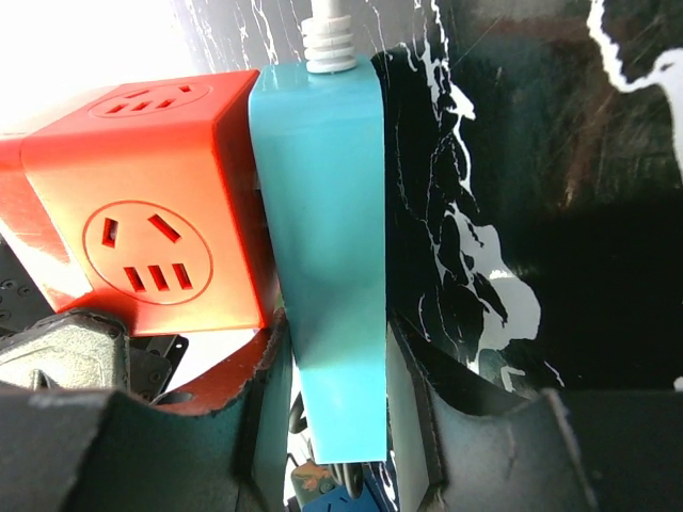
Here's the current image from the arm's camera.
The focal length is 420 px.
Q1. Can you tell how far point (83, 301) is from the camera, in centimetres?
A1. 11.0

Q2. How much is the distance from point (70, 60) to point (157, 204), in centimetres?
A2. 68.3

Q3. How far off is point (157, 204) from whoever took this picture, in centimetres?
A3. 9.4

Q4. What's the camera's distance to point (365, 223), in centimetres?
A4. 10.7

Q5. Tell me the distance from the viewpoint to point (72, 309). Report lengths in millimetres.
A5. 110

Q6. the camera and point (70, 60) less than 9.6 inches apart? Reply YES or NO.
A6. NO

